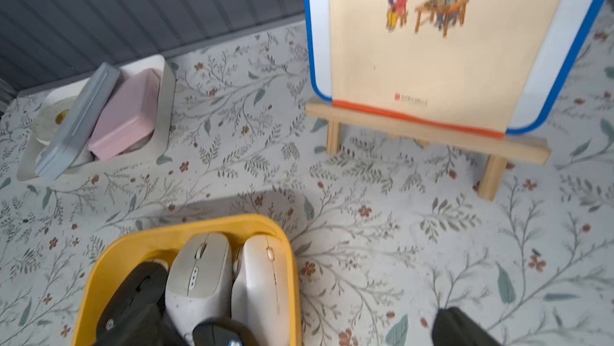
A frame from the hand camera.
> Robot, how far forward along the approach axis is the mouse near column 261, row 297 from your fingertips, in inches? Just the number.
5.4
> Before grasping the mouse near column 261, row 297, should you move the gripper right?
no
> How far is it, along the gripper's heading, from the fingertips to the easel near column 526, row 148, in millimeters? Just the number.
158
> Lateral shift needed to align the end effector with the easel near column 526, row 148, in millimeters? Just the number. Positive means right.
188
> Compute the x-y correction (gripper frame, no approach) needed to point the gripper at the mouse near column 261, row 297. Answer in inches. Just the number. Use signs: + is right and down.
-1.5, 6.3
